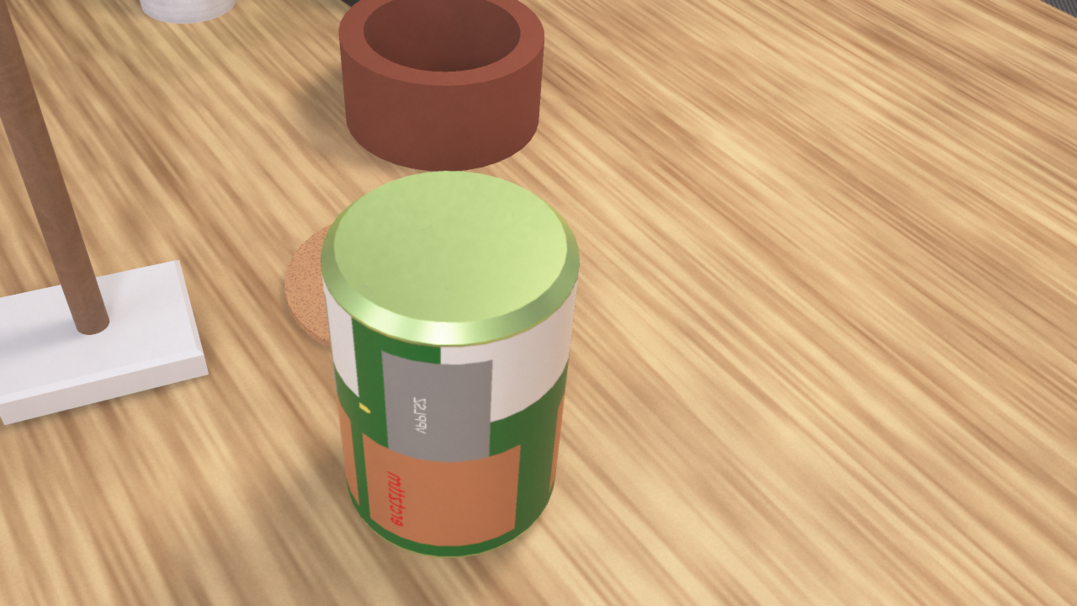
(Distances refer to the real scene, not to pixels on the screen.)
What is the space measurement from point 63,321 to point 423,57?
0.795 ft

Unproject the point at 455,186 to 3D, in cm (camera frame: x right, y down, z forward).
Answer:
(-2.5, -3.5, 31.1)

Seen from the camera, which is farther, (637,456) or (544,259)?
(637,456)

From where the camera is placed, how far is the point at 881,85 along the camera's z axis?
57.8 centimetres

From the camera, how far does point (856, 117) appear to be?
21.78 inches

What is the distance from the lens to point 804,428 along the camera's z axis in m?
0.394

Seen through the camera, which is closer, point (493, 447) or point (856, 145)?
point (493, 447)

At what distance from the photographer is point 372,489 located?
327 mm

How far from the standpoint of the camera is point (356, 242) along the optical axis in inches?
11.41

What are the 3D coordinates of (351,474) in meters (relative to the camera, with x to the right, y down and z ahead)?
(-0.061, 0.056, 0.338)

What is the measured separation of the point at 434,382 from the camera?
27.9 cm

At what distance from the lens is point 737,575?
346mm

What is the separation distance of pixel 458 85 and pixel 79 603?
0.861 ft

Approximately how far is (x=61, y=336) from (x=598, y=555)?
21.6 centimetres

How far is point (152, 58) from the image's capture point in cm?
55.5

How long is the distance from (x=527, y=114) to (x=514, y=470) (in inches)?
9.30

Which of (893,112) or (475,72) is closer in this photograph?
(475,72)

